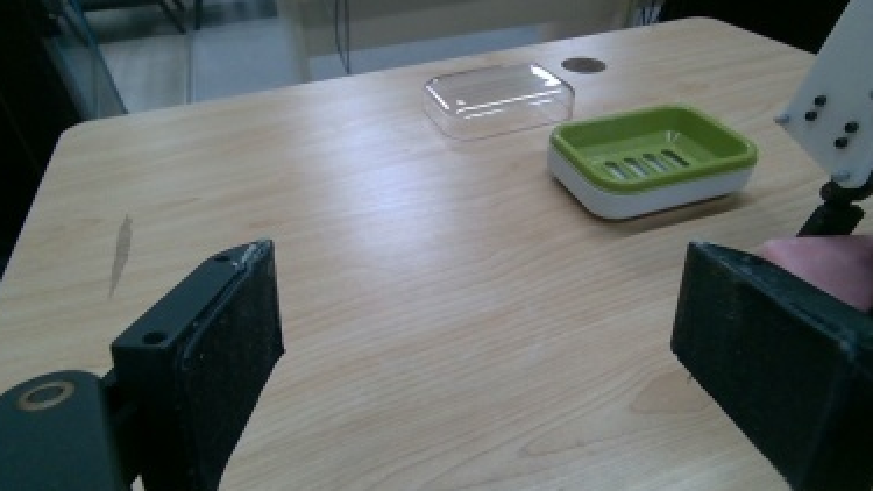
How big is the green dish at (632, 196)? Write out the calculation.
Physical size ≈ 14.0 cm
Edge pixels: (555, 178), (752, 142)
Apparent size = √((752 − 555)² + (178 − 142)²) = 200 px
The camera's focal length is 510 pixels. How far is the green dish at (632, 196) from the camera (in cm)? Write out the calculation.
Depth = focal length × physical size / apparent size = 510 × 14.0 / 200 = 35.7 cm
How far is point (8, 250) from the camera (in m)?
1.25
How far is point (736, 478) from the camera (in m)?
0.22
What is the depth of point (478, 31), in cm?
163.2
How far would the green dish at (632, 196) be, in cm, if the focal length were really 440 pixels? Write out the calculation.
Depth = focal length × physical size / apparent size = 440 × 14.0 / 200 = 30.8 cm
